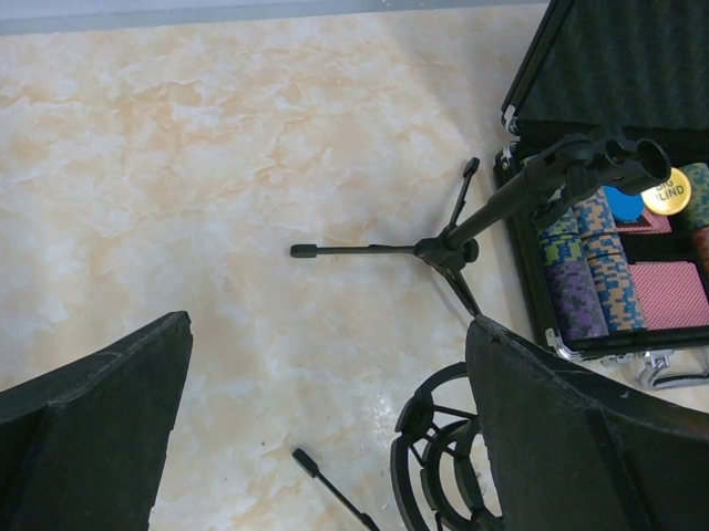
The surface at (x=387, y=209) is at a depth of 44cm.
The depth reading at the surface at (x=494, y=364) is 12cm.
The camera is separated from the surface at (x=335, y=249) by 41cm.
